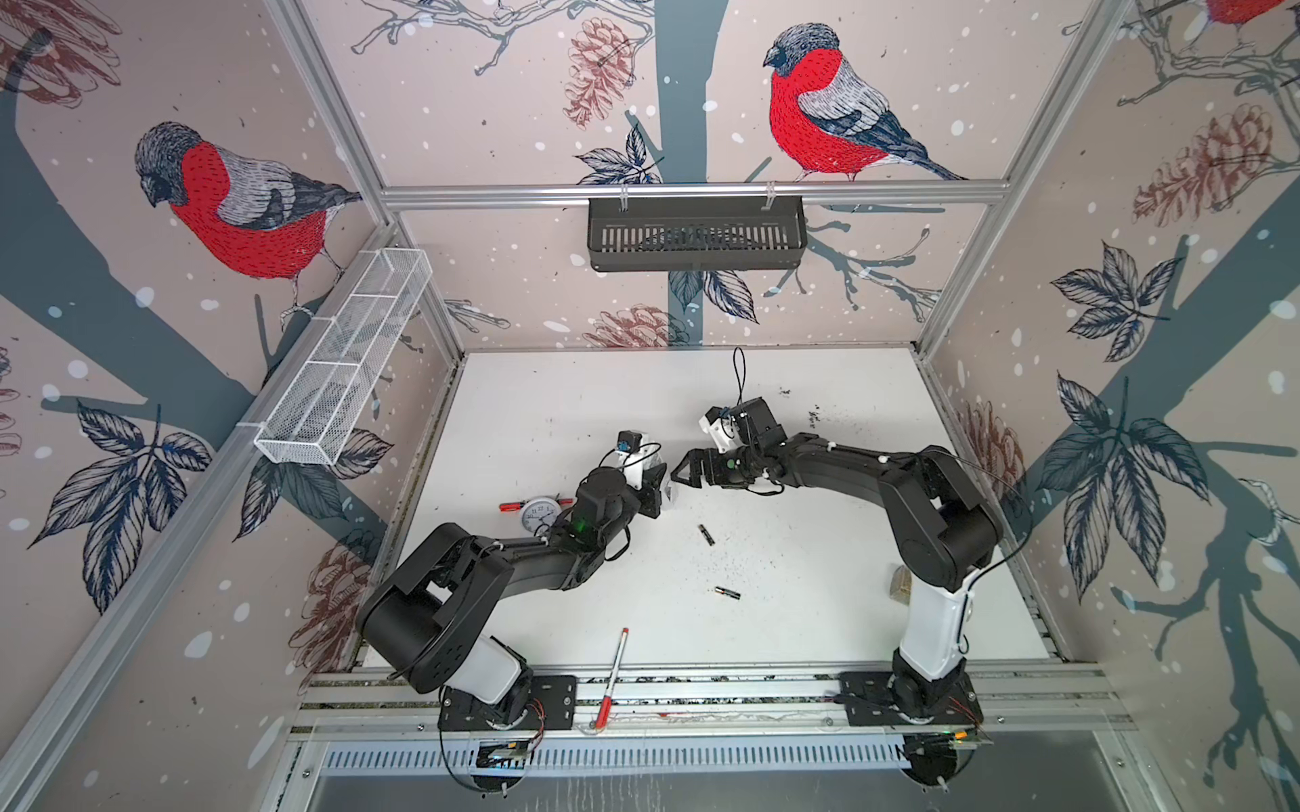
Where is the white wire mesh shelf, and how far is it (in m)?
(362, 335), 0.844 m
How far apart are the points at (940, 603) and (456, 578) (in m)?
0.528
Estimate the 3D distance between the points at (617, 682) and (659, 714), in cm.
8.0
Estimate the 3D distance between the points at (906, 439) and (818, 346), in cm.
33.0
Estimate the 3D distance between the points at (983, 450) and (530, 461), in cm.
97.6
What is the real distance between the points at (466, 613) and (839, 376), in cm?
99.3
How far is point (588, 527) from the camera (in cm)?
70.2
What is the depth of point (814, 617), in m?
0.832
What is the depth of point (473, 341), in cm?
129.0
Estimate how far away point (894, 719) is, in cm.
72.4
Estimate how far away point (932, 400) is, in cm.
114.0
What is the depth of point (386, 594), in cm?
46.7
